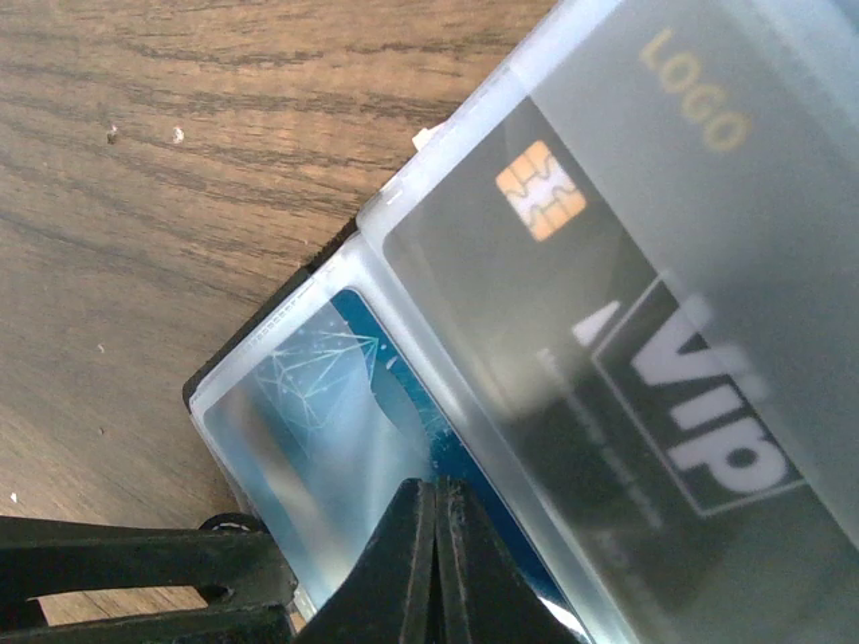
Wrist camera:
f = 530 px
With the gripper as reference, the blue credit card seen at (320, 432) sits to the left.
